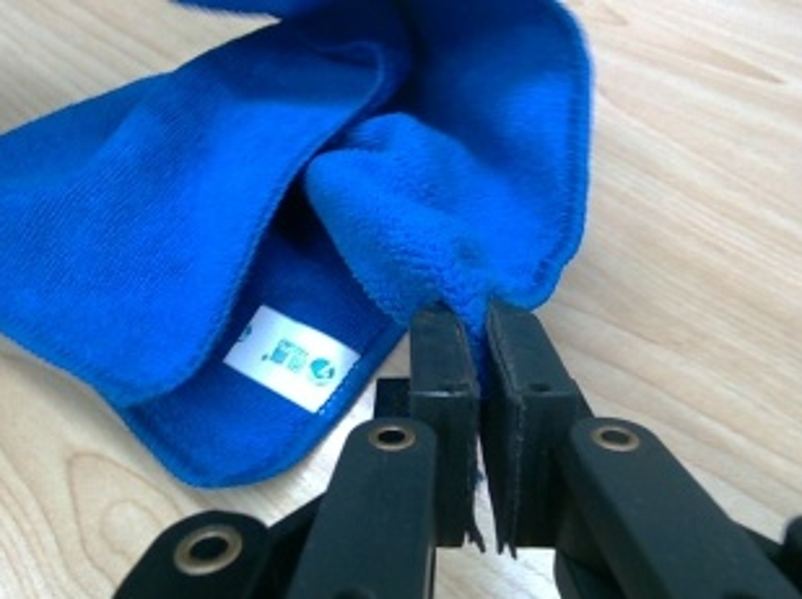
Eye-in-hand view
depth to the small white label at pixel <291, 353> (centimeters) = 16.6
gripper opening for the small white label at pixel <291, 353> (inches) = 0.8
